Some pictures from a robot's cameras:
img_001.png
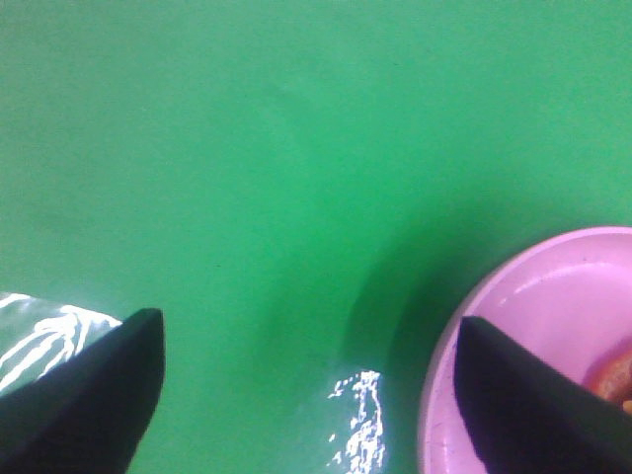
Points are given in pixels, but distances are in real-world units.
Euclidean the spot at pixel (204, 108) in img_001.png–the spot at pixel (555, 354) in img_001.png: 215 millimetres
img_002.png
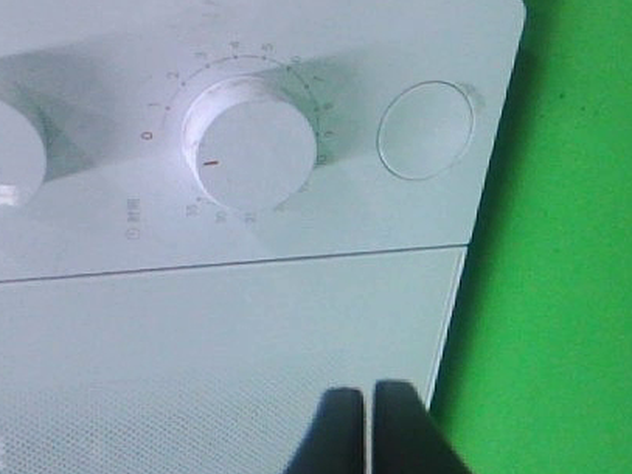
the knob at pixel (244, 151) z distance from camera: 217 millimetres
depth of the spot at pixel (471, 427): 303 millimetres
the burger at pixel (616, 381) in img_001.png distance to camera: 255 millimetres
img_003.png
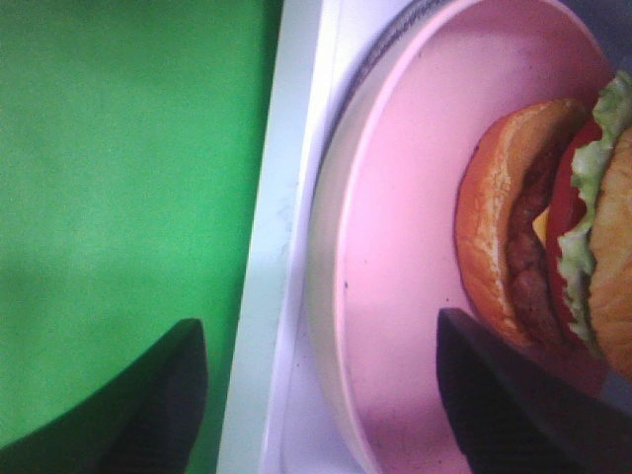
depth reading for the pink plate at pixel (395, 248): 200 millimetres
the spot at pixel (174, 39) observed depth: 182 millimetres
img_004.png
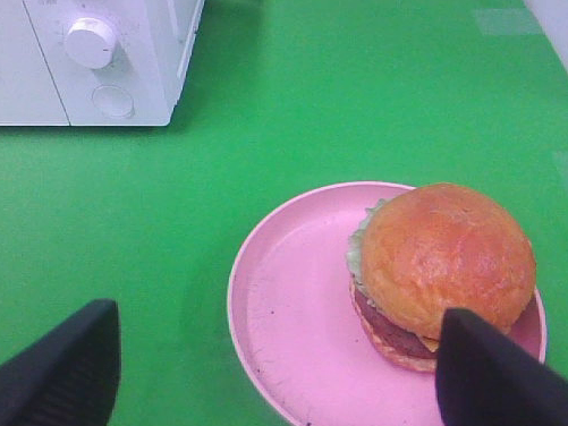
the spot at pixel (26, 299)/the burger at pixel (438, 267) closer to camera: the burger at pixel (438, 267)
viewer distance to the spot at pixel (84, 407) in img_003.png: 71 millimetres
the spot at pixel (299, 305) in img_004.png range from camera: 400 millimetres
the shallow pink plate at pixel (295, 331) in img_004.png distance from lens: 388 millimetres
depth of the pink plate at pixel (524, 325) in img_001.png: 252 millimetres
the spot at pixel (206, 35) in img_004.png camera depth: 638 millimetres
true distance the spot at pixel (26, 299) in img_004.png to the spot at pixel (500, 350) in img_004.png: 385 millimetres
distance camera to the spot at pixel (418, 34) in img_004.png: 631 millimetres
